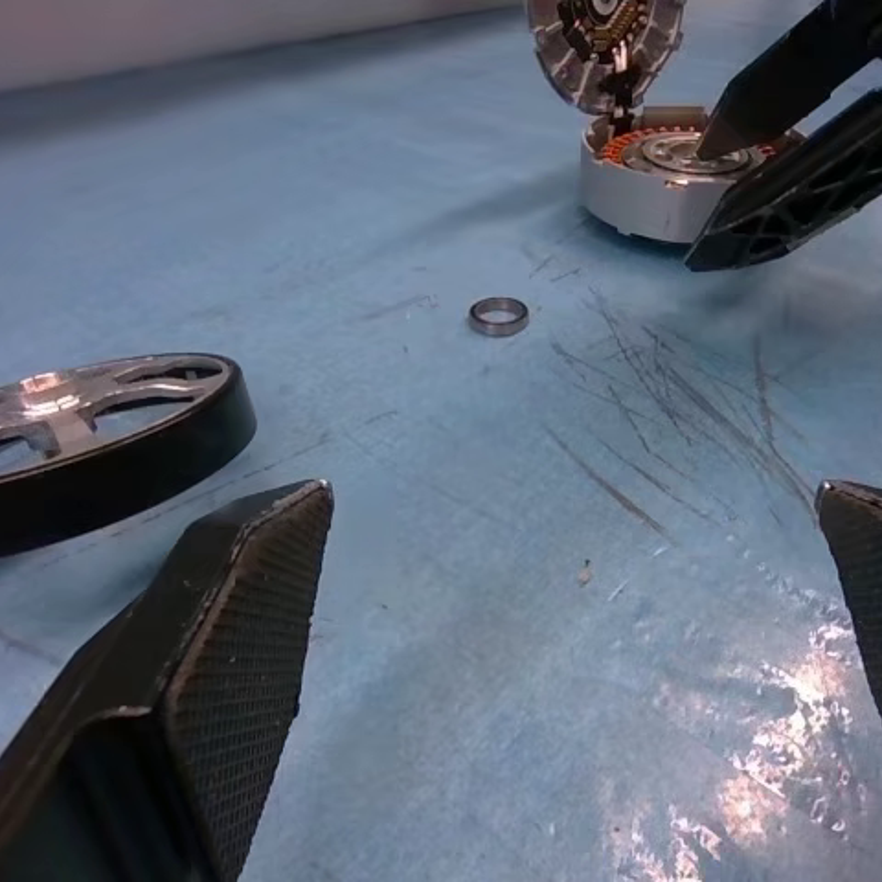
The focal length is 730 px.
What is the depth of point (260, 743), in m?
0.079
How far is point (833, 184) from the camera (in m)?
0.217
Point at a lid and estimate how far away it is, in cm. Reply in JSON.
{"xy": [581, 35], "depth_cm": 30.2}
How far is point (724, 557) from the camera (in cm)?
16.3
